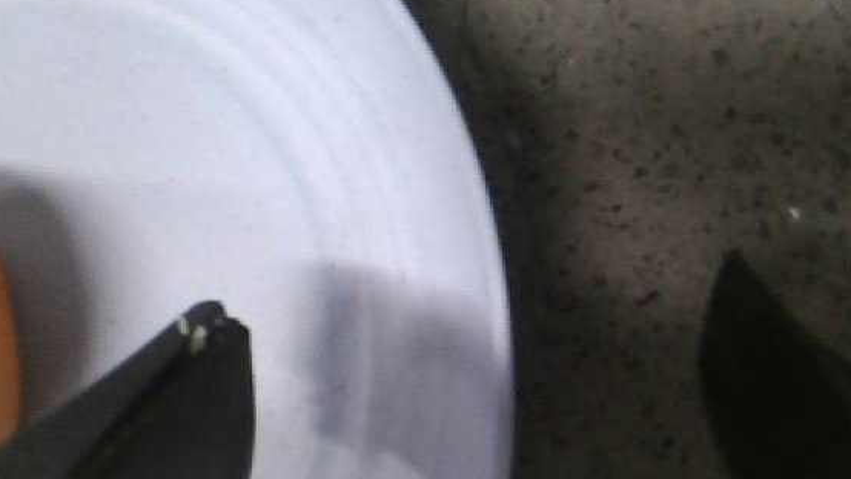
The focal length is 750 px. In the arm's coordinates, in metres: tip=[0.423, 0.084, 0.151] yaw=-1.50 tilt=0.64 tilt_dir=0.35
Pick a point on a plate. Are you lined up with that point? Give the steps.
Plate: pixel (212, 111)
Where the gripper would land if lowered straight down: (477, 350)
Gap right in the picture ≈ -0.062 m
Gap up in the picture ≈ 0.050 m
Picture right, in the arm's axes = (cos(yaw), sin(yaw)) = (cos(-1.50), sin(-1.50)) = (0.071, -0.997)
Picture up, in the arm's axes = (-sin(yaw), cos(yaw)) = (0.997, 0.071)
Move = gap right × picture right + gap up × picture up = -0.062 × (0.071, -0.997) + 0.050 × (0.997, 0.071) = (0.045, 0.065) m
New position = tip + move = (0.423, 0.084) + (0.045, 0.065) = (0.468, 0.149) m
Distance to move = √(0.045² + 0.065²) = 0.079 m
Lined up (within 0.02 m)? 0.079 ≥ 0.02, so no
